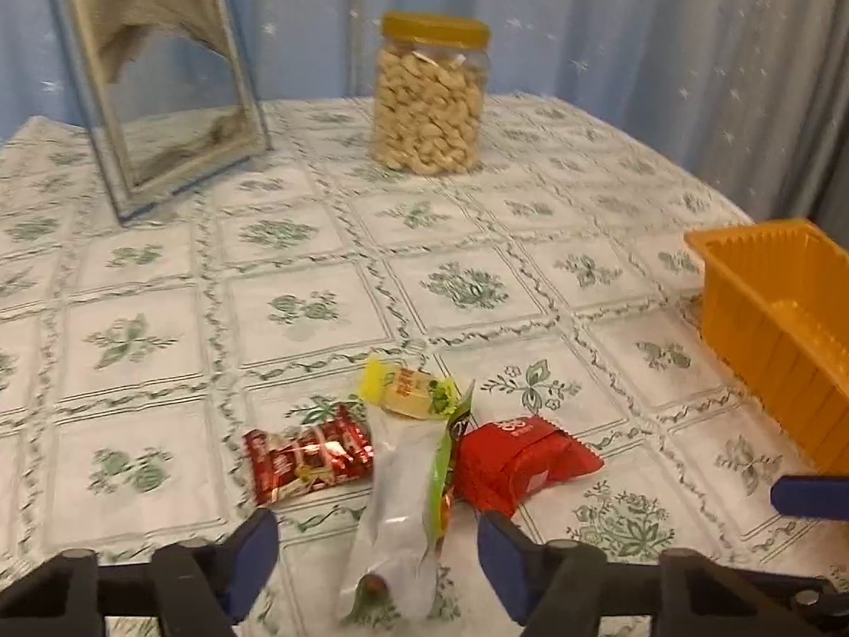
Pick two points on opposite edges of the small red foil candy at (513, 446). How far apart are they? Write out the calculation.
Physical span ~ 3.2 cm
Opposite edges: (501, 422), (536, 490)
Span in the image = sqrt((536 - 501)**2 + (490 - 422)**2) = 76 px
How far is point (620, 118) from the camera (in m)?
0.848
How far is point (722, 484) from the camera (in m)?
0.225
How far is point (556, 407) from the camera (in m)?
0.256
